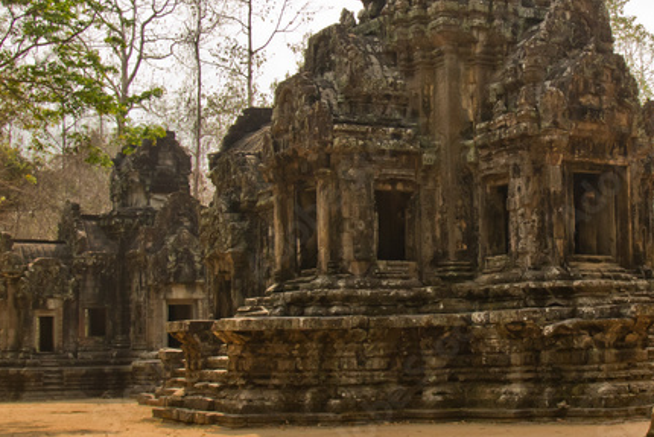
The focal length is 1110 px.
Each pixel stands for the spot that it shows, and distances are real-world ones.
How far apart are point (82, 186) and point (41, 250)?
88.8 feet

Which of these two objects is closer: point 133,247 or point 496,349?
point 496,349

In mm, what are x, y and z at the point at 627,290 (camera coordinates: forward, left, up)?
(15941, -4419, -1061)

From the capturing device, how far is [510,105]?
16.8 metres

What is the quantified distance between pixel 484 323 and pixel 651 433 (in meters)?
7.92

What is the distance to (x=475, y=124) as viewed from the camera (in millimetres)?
17419

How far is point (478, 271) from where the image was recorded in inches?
672

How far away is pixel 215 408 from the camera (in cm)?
1651

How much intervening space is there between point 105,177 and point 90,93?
1626 inches

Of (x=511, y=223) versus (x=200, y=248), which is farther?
(x=200, y=248)

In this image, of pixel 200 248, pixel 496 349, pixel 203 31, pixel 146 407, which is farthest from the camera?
pixel 203 31

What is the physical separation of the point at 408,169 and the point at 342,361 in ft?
11.0

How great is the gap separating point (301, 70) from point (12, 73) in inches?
177

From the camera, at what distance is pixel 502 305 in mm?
15870

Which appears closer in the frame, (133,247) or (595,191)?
(595,191)

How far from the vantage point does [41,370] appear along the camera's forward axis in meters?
28.7

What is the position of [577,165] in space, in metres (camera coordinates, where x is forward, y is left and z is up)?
(16.47, -3.79, 0.81)

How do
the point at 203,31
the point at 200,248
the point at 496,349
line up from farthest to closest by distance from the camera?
the point at 203,31
the point at 200,248
the point at 496,349

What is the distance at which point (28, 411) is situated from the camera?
22.9 meters

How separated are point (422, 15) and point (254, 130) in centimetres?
873

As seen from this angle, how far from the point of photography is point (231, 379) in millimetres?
16472

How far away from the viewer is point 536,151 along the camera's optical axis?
632 inches

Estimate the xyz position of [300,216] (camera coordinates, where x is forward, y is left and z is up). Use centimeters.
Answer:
(1861, 42, 3)
